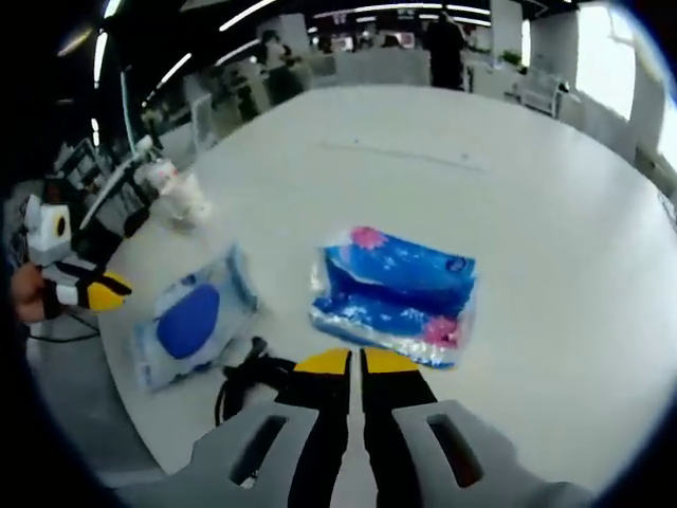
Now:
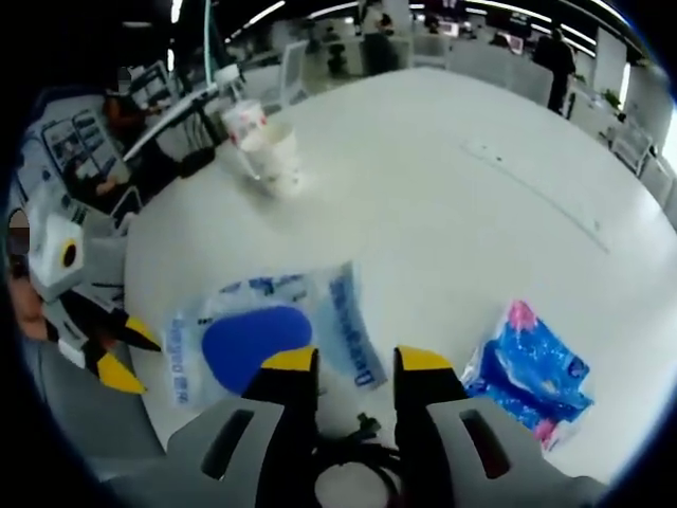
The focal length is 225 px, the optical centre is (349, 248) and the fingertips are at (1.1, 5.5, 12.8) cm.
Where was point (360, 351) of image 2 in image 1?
[245, 294]
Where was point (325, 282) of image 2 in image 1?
[222, 259]
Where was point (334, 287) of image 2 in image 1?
[228, 260]
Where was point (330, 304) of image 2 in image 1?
[227, 271]
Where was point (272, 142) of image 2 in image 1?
[180, 184]
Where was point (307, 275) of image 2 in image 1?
[212, 261]
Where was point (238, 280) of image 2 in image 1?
[173, 282]
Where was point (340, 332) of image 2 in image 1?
[233, 286]
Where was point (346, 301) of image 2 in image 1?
[234, 265]
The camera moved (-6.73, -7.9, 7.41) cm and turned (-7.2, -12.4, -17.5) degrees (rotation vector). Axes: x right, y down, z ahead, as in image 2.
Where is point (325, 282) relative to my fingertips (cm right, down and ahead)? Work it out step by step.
Match in image 1: (222, 259)
Lens distortion: significant, but it mostly cancels in the depth
Without the rotation = (222, 259) rotated by (7.2, 12.4, 17.5) degrees = (285, 203)
Shift in y = 203 - 282 = -79 px
Pixels from centre = 203 - 248 = -45 px
Depth = (focal length * move down - pixels from centre * move ahead) / shift = (225 * (-7.9) - (-45) * 7.41) / (-79) = (-1777.5 - (-333.45)) / (-79) = -1444.05 / (-79) = 18.3 cm
Right of the camera = (x - centre x) * depth / focal length = (325 - 349) * 18.3 / 225 = -2.0 cm
Down from the camera = (y - centre y) * depth / focal length = (282 - 248) * 18.3 / 225 = 2.8 cm
From the fingertips = (right, down, depth) - fingertips = (-2.0, 2.8, 18.3) - (1.1, 5.5, 12.8) = (-3.1, -2.7, 5.5) cm
Between the fingers? no
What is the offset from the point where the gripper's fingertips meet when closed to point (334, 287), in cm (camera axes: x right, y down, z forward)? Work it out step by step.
Match in image 1: (228, 260)
Lens distortion: small
Without the rotation = (228, 260) rotated by (7.2, 12.4, 17.5) degrees = (289, 205)
Shift in y = 205 - 287 = -82 px
Pixels from centre = 205 - 248 = -43 px
Depth = (focal length * move down - pixels from centre * move ahead) / shift = (225 * (-7.9) - (-43) * 7.41) / (-82) = (-1777.5 - (-318.63)) / (-82) = -1458.87 / (-82) = 17.8 cm
Right of the camera = (x - centre x) * depth / focal length = (334 - 349) * 17.8 / 225 = -1.2 cm
Down from the camera = (y - centre y) * depth / focal length = (287 - 248) * 17.8 / 225 = 3.1 cm
From the fingertips = (right, down, depth) - fingertips = (-1.2, 3.1, 17.8) - (1.1, 5.5, 12.8) = (-2.3, -2.4, 5.0) cm
Between the fingers? no
